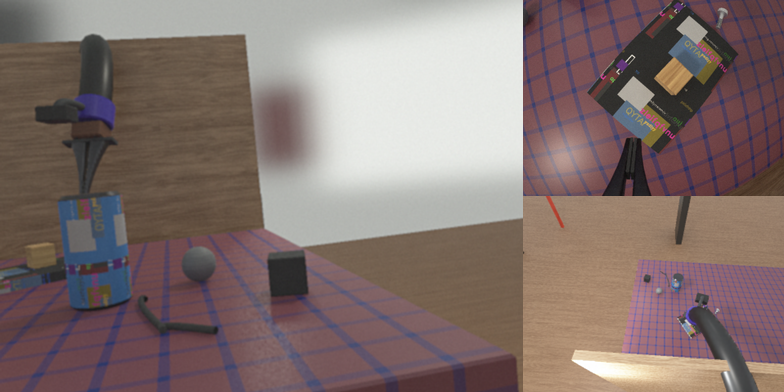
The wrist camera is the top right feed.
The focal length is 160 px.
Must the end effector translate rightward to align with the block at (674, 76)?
Yes
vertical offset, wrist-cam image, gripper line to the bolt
Up by 12.3 cm
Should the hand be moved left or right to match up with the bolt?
Right
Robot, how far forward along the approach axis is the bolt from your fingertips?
15.6 cm
